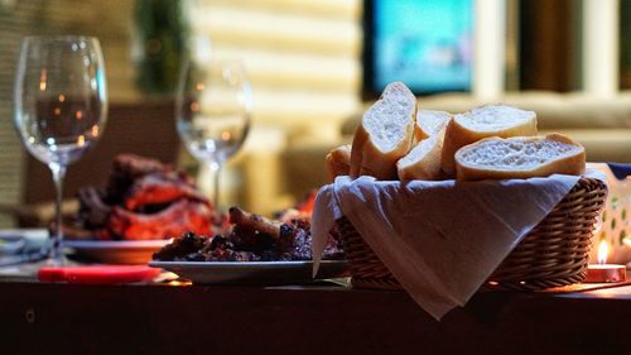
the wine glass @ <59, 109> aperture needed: 0.10 meters
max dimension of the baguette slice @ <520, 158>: 0.11 meters
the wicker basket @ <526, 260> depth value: 1.53 meters
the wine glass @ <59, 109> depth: 2.06 meters
